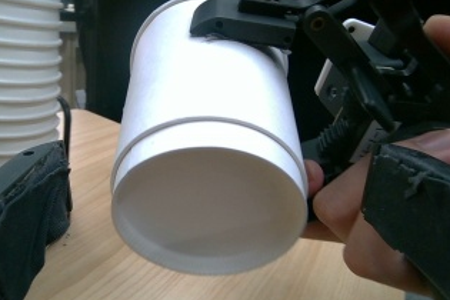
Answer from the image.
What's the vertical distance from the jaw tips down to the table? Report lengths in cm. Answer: 16.4
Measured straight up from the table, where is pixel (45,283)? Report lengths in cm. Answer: 0.0
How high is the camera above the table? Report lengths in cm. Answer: 21.5
